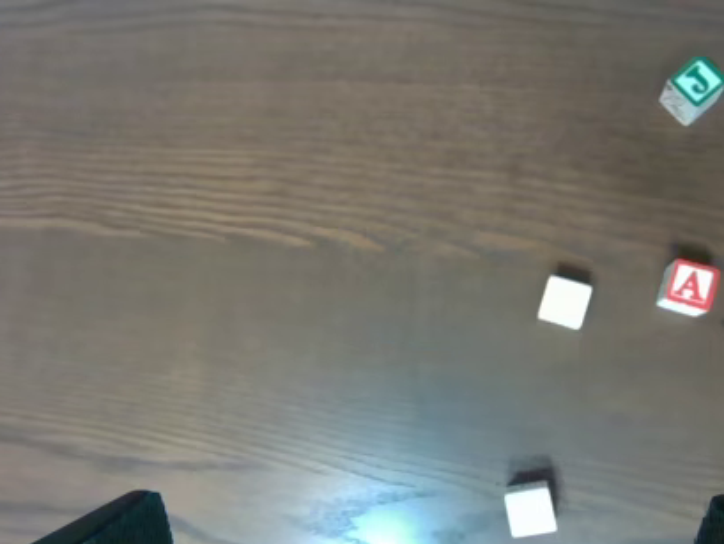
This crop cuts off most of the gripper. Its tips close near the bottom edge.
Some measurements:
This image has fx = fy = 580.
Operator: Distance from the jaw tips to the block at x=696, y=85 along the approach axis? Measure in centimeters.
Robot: 36.4 centimeters
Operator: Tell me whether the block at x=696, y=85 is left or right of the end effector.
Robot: right
